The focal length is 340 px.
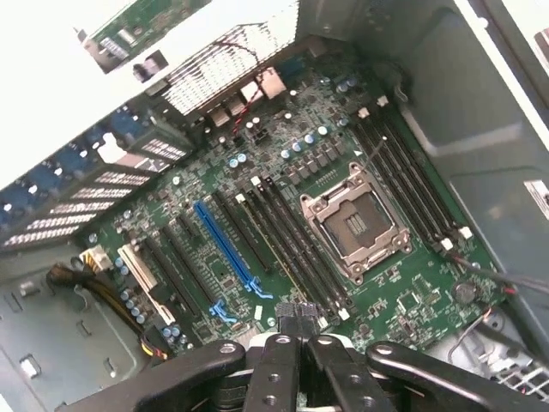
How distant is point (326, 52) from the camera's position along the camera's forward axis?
12.56 inches

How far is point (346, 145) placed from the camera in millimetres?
323

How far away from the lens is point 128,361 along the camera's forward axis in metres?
0.299

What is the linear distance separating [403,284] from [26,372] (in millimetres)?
307

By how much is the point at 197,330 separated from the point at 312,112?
0.240 metres

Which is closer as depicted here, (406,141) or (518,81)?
(518,81)

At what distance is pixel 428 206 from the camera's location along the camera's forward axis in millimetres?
321

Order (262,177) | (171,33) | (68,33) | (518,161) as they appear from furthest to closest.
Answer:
(68,33) > (262,177) > (518,161) > (171,33)

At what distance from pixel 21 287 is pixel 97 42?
197 millimetres

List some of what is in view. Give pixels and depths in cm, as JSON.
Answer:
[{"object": "empty processor socket", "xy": [352, 223], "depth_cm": 32.4}, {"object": "motherboard", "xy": [172, 215], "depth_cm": 32.8}]

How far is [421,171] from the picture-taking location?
12.60 inches

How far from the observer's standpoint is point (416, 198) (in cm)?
32.2

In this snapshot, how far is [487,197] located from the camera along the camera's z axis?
0.275m

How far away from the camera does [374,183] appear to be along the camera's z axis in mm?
322

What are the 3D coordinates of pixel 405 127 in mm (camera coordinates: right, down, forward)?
(126, -79, 322)

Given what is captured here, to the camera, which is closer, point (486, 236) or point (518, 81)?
point (518, 81)

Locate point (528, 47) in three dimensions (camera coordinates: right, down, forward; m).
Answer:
(0.129, -0.082, 0.169)

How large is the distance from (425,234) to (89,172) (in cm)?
28.8
